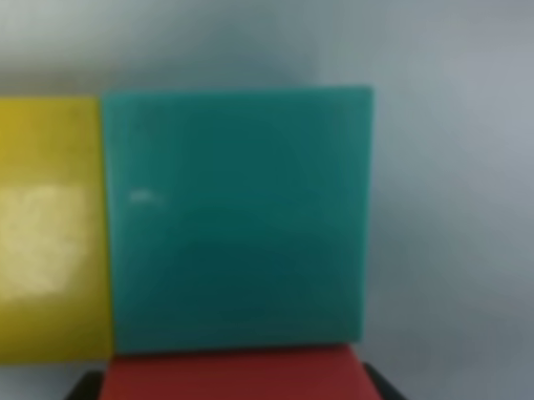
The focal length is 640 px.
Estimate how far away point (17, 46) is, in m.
0.126
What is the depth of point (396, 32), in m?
0.126
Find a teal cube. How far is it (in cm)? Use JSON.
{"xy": [238, 189], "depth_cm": 10.4}
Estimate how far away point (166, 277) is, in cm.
10.6
